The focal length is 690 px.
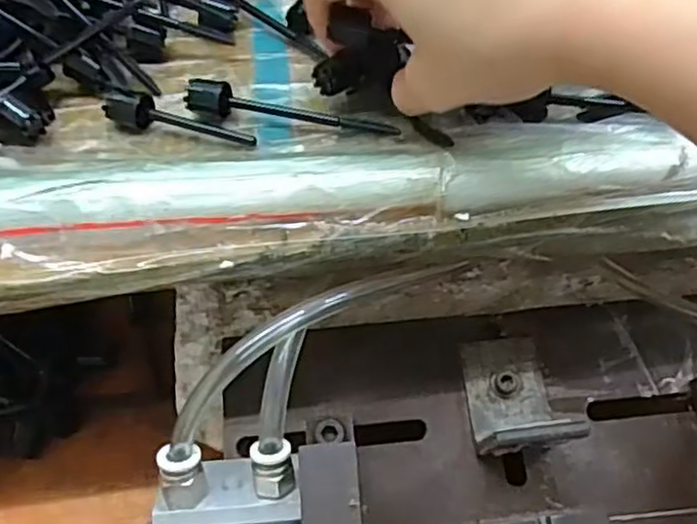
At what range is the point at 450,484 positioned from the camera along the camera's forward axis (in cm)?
29.5

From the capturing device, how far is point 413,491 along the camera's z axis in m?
0.293

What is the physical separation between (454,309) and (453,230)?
0.097 metres

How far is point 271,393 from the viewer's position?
24.1cm

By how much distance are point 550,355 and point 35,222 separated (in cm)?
22.0

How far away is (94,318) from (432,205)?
0.219 m

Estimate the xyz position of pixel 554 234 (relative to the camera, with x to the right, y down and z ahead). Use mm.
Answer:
(76, -10, 252)

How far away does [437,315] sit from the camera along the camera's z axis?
0.335 metres

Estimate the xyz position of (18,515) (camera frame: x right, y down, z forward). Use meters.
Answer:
(-0.156, 0.120, 0.332)

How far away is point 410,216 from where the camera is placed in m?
0.246

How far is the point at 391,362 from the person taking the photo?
12.45 inches

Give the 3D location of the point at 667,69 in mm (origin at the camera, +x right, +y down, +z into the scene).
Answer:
(80, -48, 169)

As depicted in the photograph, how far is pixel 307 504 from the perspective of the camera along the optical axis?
0.739 ft

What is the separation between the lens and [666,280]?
13.41 inches

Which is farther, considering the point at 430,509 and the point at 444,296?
the point at 444,296

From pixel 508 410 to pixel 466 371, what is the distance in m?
0.025

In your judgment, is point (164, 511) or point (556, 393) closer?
point (164, 511)

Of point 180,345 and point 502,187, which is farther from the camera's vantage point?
point 180,345

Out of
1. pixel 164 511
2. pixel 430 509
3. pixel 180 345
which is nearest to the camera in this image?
pixel 164 511

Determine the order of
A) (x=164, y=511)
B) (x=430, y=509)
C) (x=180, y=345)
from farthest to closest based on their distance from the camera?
(x=180, y=345) → (x=430, y=509) → (x=164, y=511)

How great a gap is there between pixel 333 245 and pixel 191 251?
0.050m

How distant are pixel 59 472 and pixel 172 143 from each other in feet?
0.589

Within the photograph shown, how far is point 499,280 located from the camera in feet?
1.115
